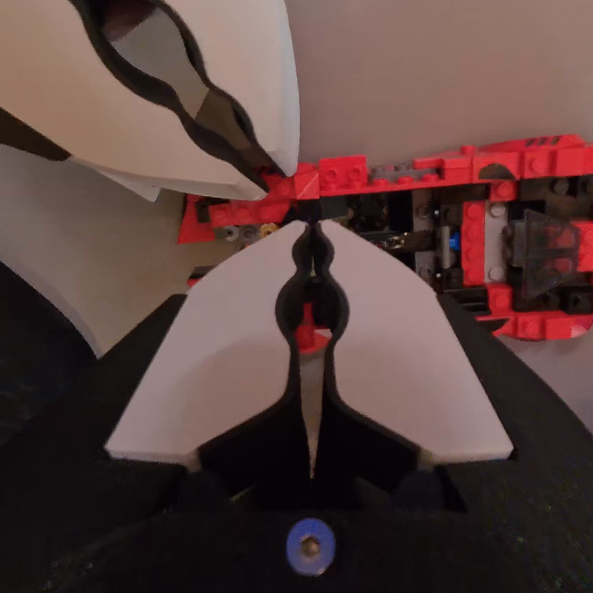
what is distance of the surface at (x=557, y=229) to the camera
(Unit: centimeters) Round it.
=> 13cm or so.
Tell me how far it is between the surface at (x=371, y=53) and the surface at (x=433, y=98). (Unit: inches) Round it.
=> Estimated: 1in.
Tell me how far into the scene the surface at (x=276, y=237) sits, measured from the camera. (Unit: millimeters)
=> It's about 114mm away.
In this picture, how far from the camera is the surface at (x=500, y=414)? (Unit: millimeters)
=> Looks like 70mm.
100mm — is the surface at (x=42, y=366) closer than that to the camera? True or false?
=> False.
